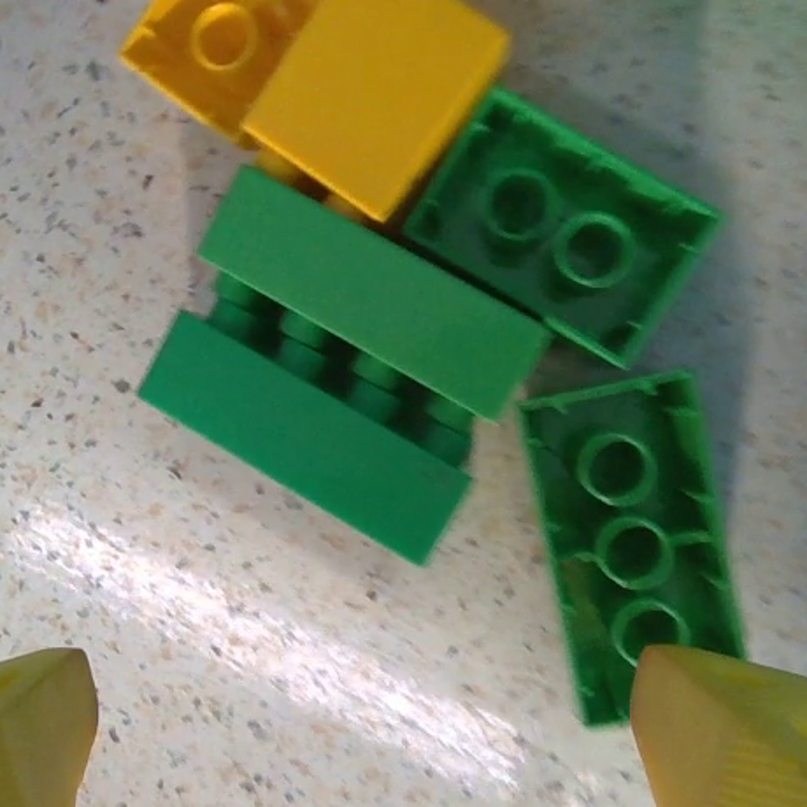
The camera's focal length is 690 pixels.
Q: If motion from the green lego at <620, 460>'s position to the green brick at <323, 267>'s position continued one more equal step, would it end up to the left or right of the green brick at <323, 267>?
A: left
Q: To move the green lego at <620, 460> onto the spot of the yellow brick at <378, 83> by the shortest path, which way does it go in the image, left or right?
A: left
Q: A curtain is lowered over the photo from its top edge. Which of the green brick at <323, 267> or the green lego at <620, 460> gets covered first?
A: the green brick
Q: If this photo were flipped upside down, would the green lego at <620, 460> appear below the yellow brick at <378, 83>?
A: no
